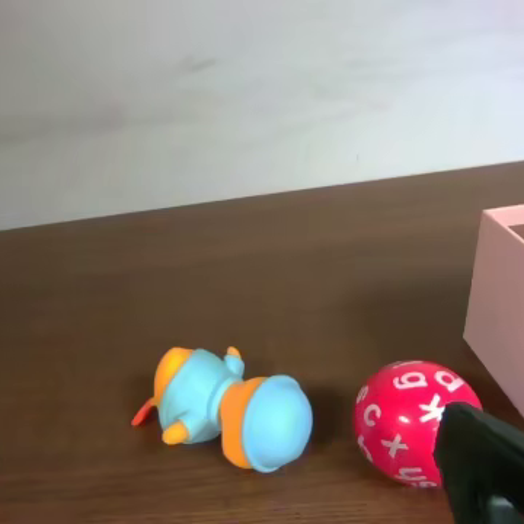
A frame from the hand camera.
How far is the blue-and-orange duck toy at (255, 409) laterally from where the fingertips are?
(A) left 2.1 cm
(B) right 2.1 cm
B
How far is the red ball at (405, 395) laterally from where the fingertips are?
(A) left 9.5 cm
(B) right 9.5 cm
B
Moving forward 18 cm along where it's aimed, does the hand stay short of the red ball at (405, 395)?
(A) Yes
(B) No
B
